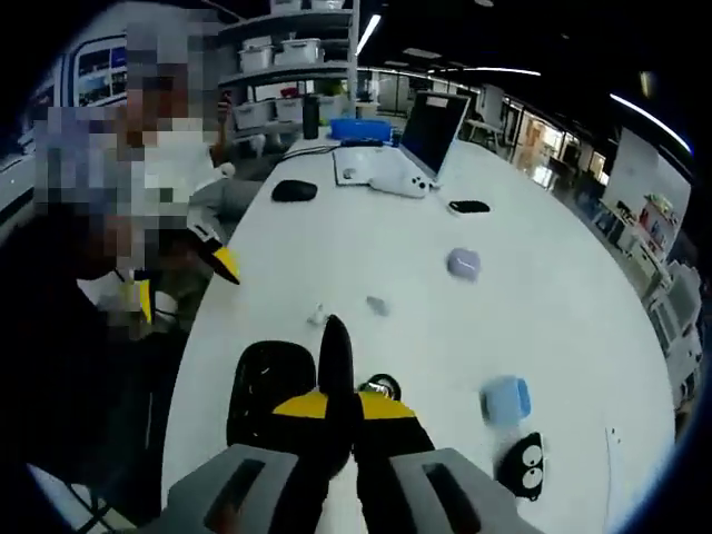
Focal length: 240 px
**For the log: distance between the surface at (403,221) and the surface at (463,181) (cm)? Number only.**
36.9

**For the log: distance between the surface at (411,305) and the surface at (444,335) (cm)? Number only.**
5.7

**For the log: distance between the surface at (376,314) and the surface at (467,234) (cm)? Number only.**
27.0

